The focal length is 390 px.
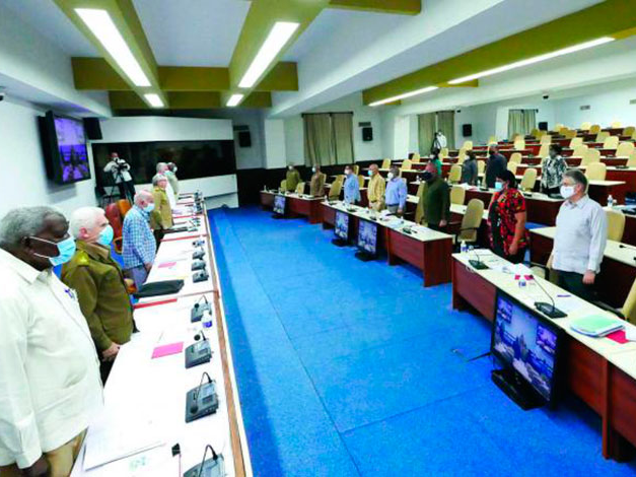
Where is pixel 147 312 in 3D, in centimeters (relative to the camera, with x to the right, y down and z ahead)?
(-137, 59, 315)

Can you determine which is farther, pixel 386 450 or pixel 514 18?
pixel 514 18

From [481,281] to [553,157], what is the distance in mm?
4993

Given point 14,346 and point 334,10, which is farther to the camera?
point 334,10

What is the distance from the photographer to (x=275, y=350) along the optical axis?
3989 mm

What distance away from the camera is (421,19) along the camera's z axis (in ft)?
13.5

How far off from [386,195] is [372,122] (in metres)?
9.06

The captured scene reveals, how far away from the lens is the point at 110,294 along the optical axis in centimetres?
253

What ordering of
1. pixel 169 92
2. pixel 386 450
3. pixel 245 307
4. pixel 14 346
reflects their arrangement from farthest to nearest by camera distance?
pixel 169 92 > pixel 245 307 > pixel 386 450 > pixel 14 346

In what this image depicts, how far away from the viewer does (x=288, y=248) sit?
806cm

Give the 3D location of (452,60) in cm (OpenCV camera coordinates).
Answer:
(284, -376, 837)

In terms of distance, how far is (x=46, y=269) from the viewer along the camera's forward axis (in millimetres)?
1781

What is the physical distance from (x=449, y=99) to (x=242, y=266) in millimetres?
9058

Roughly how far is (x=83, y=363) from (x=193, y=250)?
337 centimetres

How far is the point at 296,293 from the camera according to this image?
5497 mm

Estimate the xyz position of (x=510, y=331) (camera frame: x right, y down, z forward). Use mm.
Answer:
(1510, 727, 3114)

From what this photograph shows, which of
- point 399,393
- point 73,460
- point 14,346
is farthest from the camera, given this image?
point 399,393

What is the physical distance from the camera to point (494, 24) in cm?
380

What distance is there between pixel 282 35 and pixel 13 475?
13.1ft

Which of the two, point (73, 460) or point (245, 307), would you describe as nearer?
point (73, 460)

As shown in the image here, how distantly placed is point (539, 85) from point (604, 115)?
37.0ft

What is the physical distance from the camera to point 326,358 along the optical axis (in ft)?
12.4

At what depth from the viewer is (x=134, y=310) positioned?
325 centimetres
